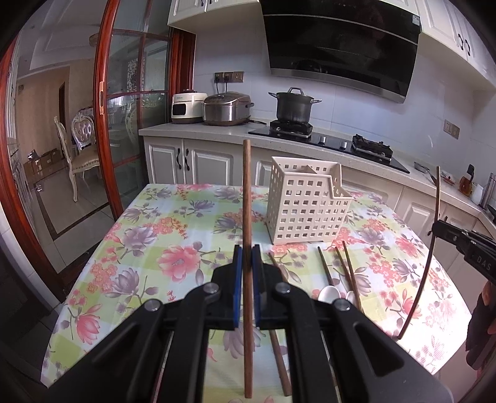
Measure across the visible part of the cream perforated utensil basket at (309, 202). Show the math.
Actual size ≈ 16.2 cm
Opposite edges: (307, 241), (313, 159)
Size in the image = √((313 − 307)² + (241 − 159)²) = 82 px
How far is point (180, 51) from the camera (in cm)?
118.2
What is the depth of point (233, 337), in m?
0.198
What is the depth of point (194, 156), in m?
1.001
